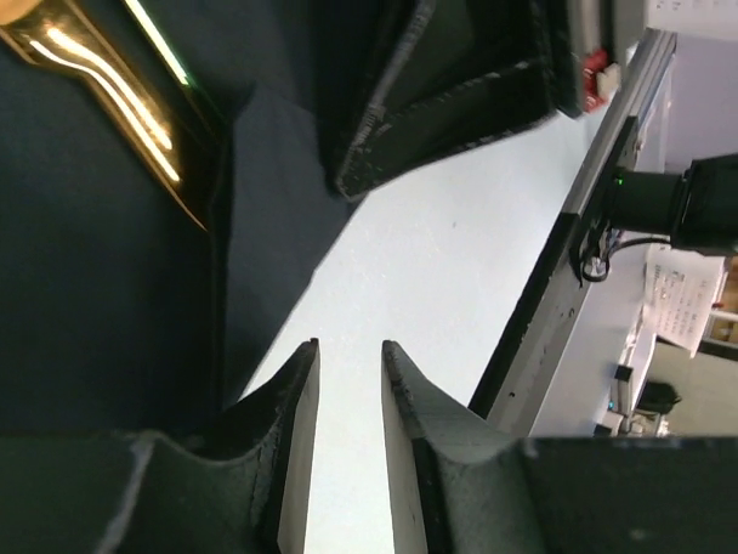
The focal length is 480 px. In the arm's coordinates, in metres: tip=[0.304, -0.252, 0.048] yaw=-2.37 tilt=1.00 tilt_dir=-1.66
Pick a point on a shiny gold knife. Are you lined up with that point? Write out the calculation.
Shiny gold knife: pixel (51, 33)
Spot straight below the gripper: (268, 324)
Offset right in the image ≈ -0.058 m
Offset up in the image ≈ 0.085 m
Image right, in the arm's axes = (cos(yaw), sin(yaw)) = (cos(-2.37), sin(-2.37)) = (-0.717, -0.697)
Image up, in the arm's axes = (-sin(yaw), cos(yaw)) = (0.697, -0.717)
Move = offset right * image right + offset up * image up = -0.058 * (-0.717, -0.697) + 0.085 * (0.697, -0.717) = (0.101, -0.021) m
New position = tip + move = (0.304, -0.252) + (0.101, -0.021) = (0.405, -0.273) m
Length of the move = sqrt(0.101^2 + (-0.021)^2) = 0.103 m
Lined up (within 0.02 m)? 0.103 >= 0.02, so no
